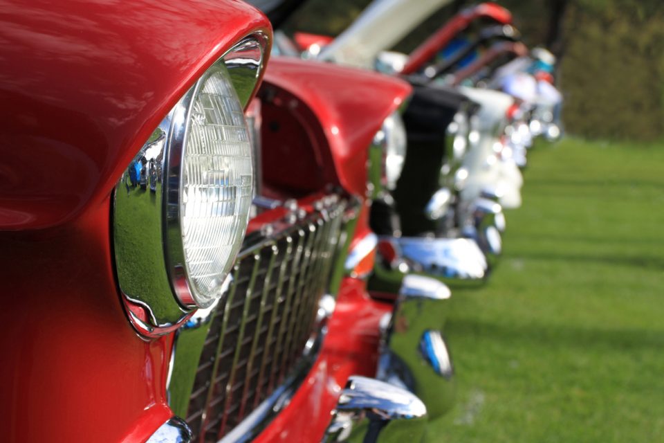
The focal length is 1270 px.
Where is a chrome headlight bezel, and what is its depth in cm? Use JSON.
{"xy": [164, 205], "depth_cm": 90.3}
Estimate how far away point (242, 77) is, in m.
1.040
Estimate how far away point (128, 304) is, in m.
0.918
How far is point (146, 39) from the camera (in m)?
0.889
